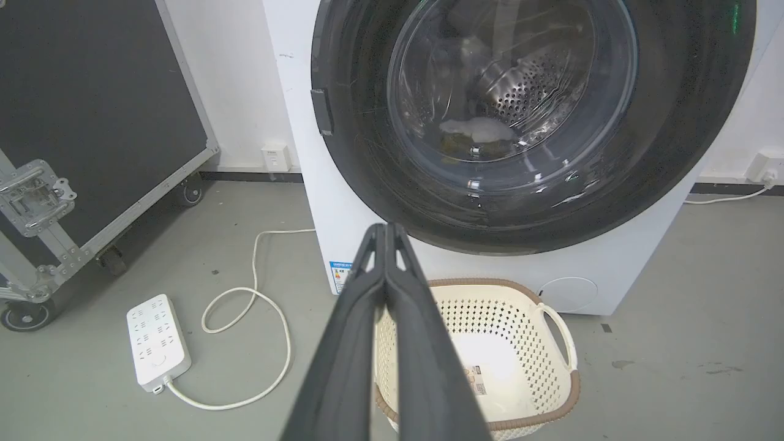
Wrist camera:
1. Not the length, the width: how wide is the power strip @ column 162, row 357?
0.107 metres
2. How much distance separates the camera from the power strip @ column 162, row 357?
0.612 metres
